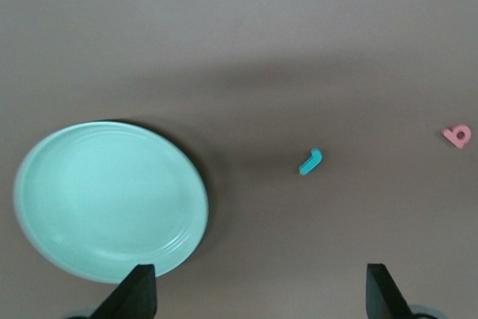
### Camera view: the green plate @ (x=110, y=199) left or right of the gripper?
left

### what's the forward distance to the green plate from the fingertips along the gripper's axis
In cm, please.
23.8

